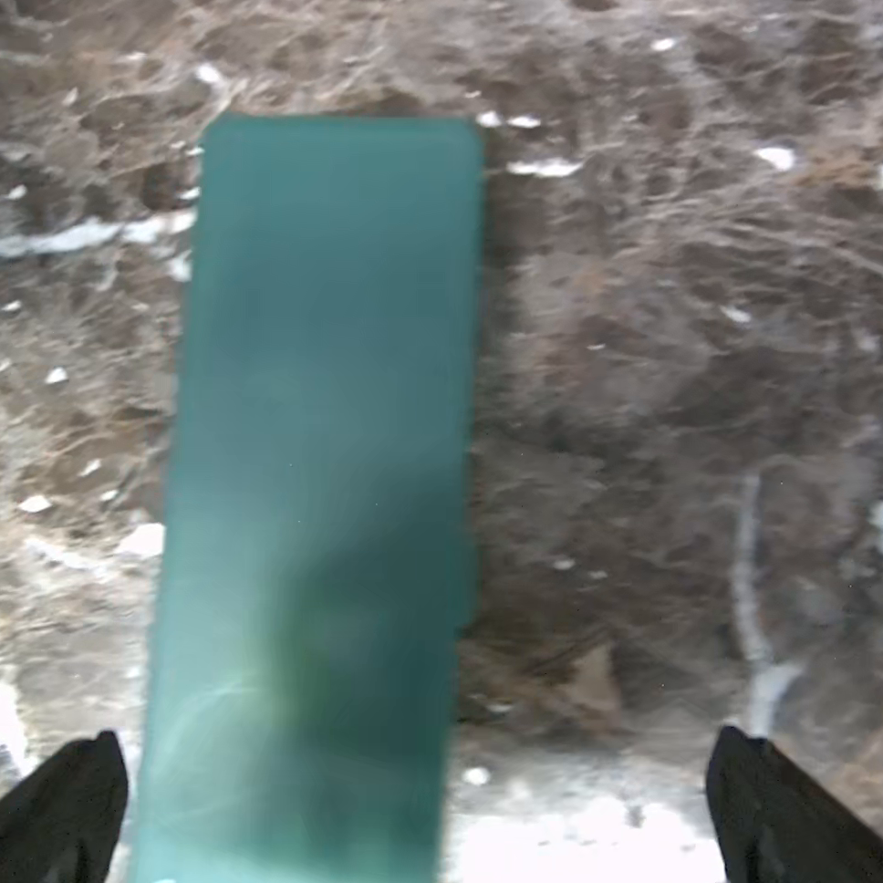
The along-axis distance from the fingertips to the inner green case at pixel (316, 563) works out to 4.5 cm.
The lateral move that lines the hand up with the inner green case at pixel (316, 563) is 2.1 cm left.
